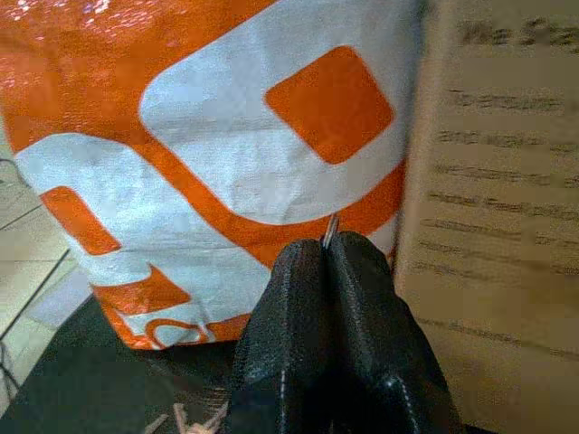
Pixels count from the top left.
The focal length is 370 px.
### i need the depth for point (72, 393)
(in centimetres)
33.4 cm

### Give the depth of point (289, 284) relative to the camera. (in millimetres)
73 mm

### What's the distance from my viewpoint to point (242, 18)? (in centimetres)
16.1 cm

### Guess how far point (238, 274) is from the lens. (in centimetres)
26.3 cm

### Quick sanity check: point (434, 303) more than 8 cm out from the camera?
Yes

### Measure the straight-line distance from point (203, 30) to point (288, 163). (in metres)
0.078 m

